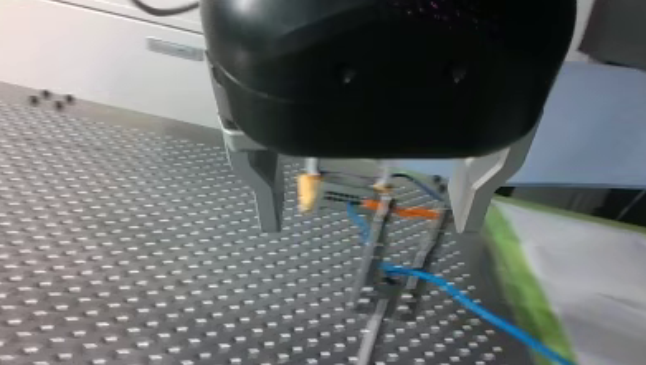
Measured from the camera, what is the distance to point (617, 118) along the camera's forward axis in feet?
2.857

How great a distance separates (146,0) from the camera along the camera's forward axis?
1.059 meters

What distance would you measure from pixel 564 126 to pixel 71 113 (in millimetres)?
739

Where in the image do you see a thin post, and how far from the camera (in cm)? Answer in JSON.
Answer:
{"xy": [370, 250], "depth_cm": 22.3}

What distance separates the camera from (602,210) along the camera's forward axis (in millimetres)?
1211

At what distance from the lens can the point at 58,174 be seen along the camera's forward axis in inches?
19.36

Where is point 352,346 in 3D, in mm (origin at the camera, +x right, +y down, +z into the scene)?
(22, 120, 364)

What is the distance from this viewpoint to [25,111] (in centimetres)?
60.4

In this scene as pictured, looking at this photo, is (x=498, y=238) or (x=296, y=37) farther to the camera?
(x=498, y=238)

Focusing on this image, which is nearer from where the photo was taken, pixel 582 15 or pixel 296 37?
pixel 296 37

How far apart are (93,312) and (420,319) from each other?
247 millimetres

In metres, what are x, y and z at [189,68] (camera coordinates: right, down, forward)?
(-0.291, -0.248, 1.110)

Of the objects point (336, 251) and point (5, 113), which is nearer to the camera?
point (336, 251)

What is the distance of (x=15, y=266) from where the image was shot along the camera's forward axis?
36.6 centimetres

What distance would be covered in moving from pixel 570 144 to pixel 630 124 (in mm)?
149

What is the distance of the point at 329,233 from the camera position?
502mm

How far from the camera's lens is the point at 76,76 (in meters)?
1.117

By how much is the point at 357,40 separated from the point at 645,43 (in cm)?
122.8
